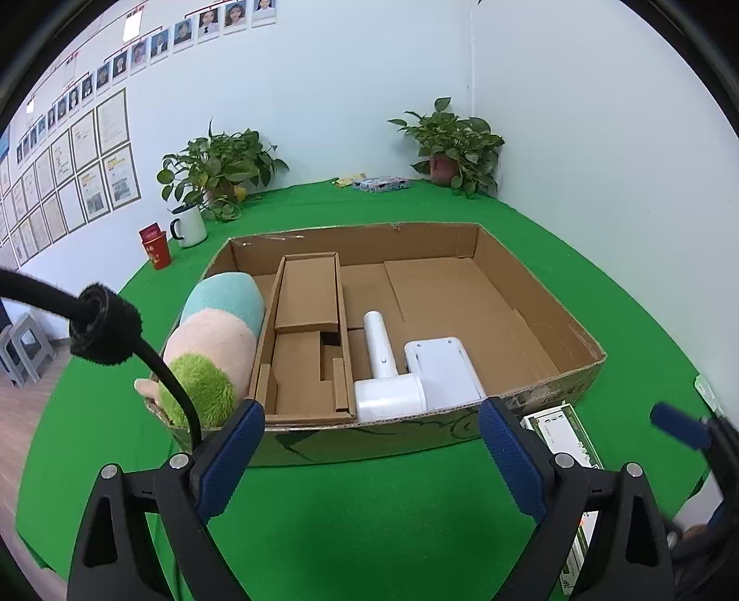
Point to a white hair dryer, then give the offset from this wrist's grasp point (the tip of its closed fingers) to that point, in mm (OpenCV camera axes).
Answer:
(385,379), offset (16, 17, 118)

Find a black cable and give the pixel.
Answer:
(106, 323)

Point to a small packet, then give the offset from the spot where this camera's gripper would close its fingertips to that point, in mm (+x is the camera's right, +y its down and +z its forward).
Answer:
[381,183], offset (51, -545, 838)

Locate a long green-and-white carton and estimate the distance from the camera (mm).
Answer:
(565, 439), 223 mm

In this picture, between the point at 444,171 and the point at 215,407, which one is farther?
the point at 444,171

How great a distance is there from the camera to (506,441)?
8.2 cm

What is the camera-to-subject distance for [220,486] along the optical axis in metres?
0.067

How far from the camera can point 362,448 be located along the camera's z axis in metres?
0.229

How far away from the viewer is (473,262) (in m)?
0.510

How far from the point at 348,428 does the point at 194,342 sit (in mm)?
147

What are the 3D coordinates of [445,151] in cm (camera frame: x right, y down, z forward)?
(29.7, -64.7, 92.2)

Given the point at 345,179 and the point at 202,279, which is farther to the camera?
the point at 345,179

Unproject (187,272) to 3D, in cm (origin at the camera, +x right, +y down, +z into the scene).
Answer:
(-42.0, -11.2, 56.2)

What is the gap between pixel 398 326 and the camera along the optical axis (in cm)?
38.0

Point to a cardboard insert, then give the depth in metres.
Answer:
(305,333), 0.309 metres

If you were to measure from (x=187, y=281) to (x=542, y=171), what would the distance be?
3.392ft

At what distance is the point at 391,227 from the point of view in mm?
475

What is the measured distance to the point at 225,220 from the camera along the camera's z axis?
835 mm

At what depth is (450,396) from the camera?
238 millimetres

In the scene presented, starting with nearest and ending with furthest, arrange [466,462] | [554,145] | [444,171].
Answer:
[466,462]
[554,145]
[444,171]

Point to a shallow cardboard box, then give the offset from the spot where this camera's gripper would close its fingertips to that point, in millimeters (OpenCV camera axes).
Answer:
(549,398), offset (182, 42, 105)

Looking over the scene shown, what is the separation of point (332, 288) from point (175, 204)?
1288 mm

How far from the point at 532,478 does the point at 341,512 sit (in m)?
0.199
